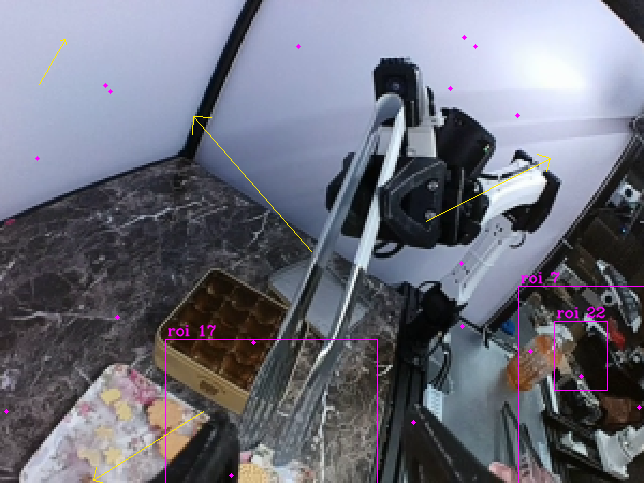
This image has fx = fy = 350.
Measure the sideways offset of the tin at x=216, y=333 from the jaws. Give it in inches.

Left: 5.3 inches

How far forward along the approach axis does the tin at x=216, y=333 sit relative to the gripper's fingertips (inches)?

Approx. 11.6 inches

